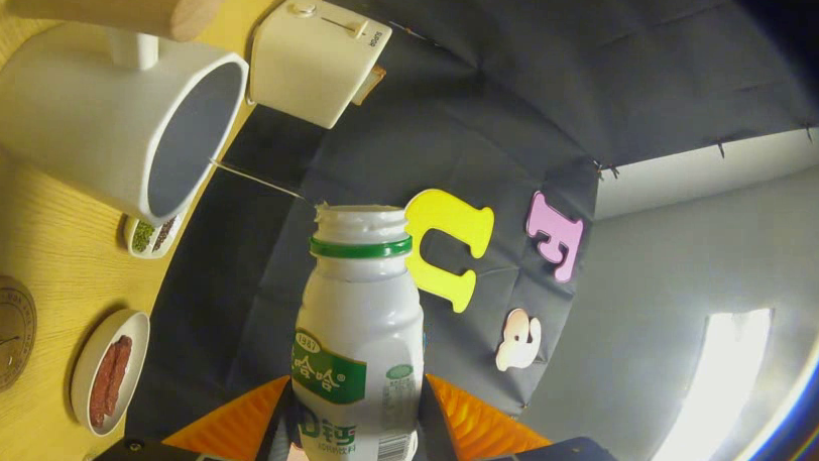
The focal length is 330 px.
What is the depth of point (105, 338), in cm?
23.9
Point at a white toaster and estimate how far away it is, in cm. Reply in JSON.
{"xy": [317, 61], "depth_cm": 39.4}
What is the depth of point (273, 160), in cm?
74.0
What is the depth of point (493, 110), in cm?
99.2
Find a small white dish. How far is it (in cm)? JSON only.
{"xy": [110, 371], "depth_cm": 27.2}
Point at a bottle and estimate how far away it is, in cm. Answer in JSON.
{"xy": [360, 357], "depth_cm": 10.2}
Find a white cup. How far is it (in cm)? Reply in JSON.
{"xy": [117, 121], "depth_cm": 7.2}
